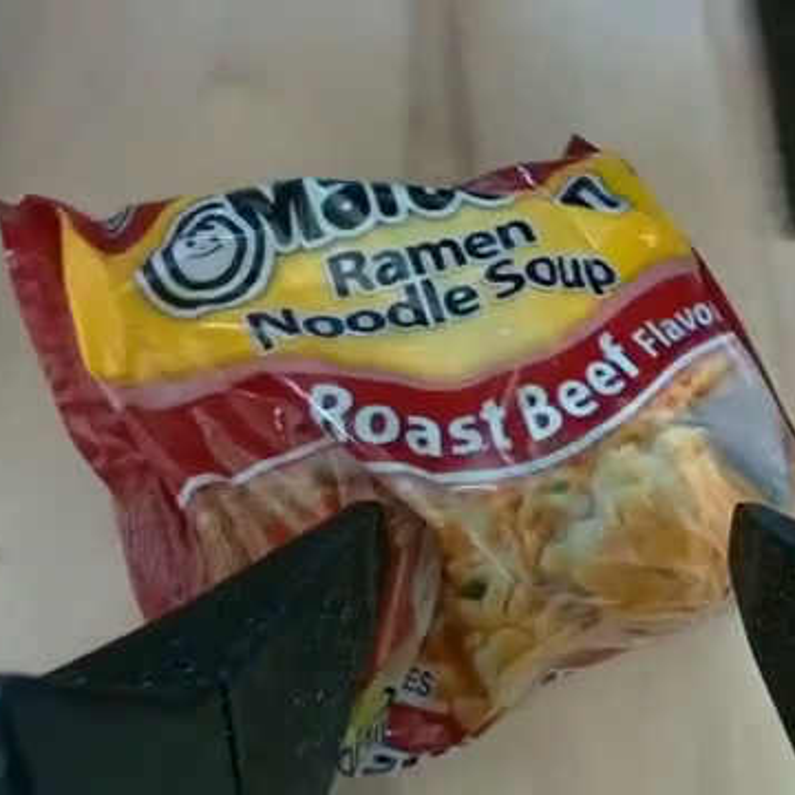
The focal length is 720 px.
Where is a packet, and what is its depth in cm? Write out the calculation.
Position in the image: (458, 354)
Edge pixels: (121, 518), (708, 273)
Size in pixels = sqrt((708 - 121)^2 + (518 - 273)^2) = 636 px
Physical size: about 11.1 cm
Distance from the camera = focal length * physical size / size in pixels = 720 * 11.1 / 636 = 12.6 cm
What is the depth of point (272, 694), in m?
0.068
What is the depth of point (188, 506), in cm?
10.5
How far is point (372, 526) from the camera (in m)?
0.099
